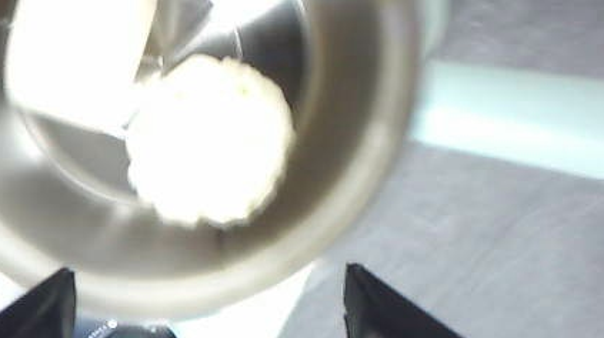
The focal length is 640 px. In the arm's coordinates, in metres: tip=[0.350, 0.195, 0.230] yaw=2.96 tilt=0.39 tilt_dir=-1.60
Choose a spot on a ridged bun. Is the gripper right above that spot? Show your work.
Ridged bun: at (210, 140)
Going straight down, the gripper lands at: (224, 233)
Error right in the picture: about -0.004 m
Error up in the picture: about 0.029 m
Picture right, in the arm's axes = (cos(yaw), sin(yaw)) = (cos(2.96), sin(2.96)) = (-0.984, 0.181)
Picture up, in the arm's axes = (-sin(yaw), cos(yaw)) = (-0.181, -0.984)
Move = error right * picture right + error up * picture up = -0.004 * (-0.984, 0.181) + 0.029 * (-0.181, -0.984) = (-0.001, -0.029) m
New position = tip + move = (0.350, 0.195) + (-0.001, -0.029) = (0.349, 0.166) m
Length of the move = sqrt((-0.001)^2 + (-0.029)^2) = 0.029 m
Lined up (within 0.02 m)? 0.029 >= 0.02, so no
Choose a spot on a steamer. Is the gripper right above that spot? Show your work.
Steamer: at (339, 191)
Going straight down, the gripper lands at: (224, 233)
Error right in the picture: about 0.033 m
Error up in the picture: about 0.014 m
Picture right, in the arm's axes = (cos(yaw), sin(yaw)) = (cos(2.96), sin(2.96)) = (-0.984, 0.181)
Picture up, in the arm's axes = (-sin(yaw), cos(yaw)) = (-0.181, -0.984)
Move = error right * picture right + error up * picture up = 0.033 * (-0.984, 0.181) + 0.014 * (-0.181, -0.984) = (-0.035, -0.008) m
New position = tip + move = (0.350, 0.195) + (-0.035, -0.008) = (0.315, 0.187) m
Length of the move = sqrt((-0.035)^2 + (-0.008)^2) = 0.036 m
Lined up (within 0.02 m)? 0.036 >= 0.02, so no
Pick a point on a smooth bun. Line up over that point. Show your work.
Smooth bun: at (80, 23)
Going straight down, the gripper lands at: (224, 233)
Error right in the picture: about -0.042 m
Error up in the picture: about 0.061 m
Picture right, in the arm's axes = (cos(yaw), sin(yaw)) = (cos(2.96), sin(2.96)) = (-0.984, 0.181)
Picture up, in the arm's axes = (-sin(yaw), cos(yaw)) = (-0.181, -0.984)
Move = error right * picture right + error up * picture up = -0.042 * (-0.984, 0.181) + 0.061 * (-0.181, -0.984) = (0.030, -0.068) m
New position = tip + move = (0.350, 0.195) + (0.030, -0.068) = (0.380, 0.127) m
Length of the move = sqrt(0.030^2 + (-0.068)^2) = 0.074 m
Already lined up (within 0.02 m)? 0.074 >= 0.02, so no
